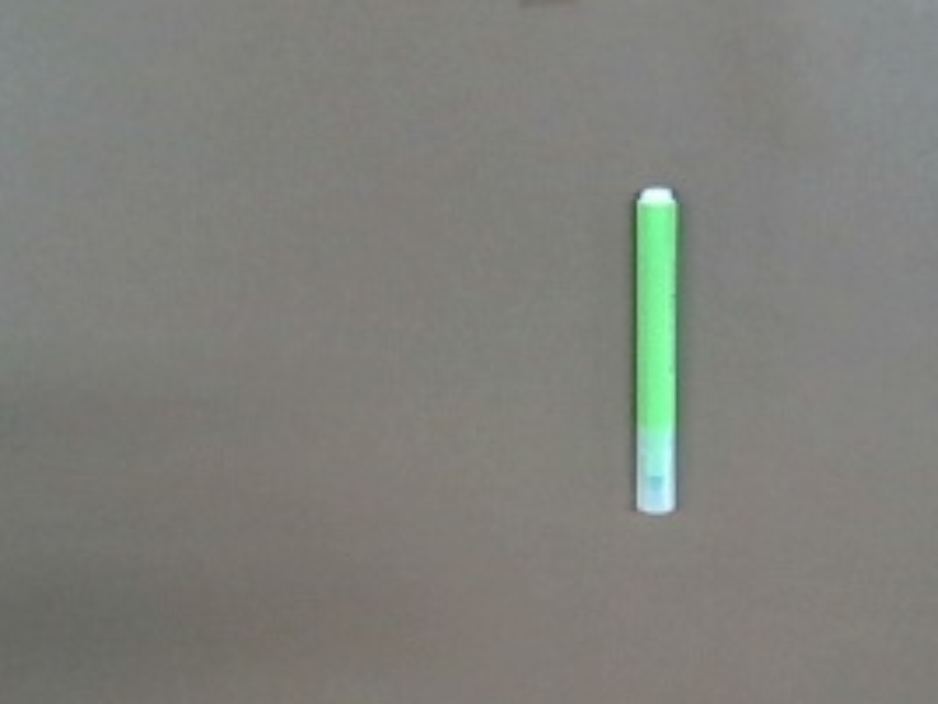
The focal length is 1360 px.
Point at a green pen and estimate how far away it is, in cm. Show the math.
Location: (652, 211)
Endpoints: (656, 187), (656, 513)
Apparent size = 513 - 187 = 326 px
Actual size: about 13.4 cm
Depth = focal length * actual size / apparent size = 1360 * 13.4 / 326 = 55.9 cm
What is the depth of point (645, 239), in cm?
54.7
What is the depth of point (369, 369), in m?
0.558
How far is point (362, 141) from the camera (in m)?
0.544
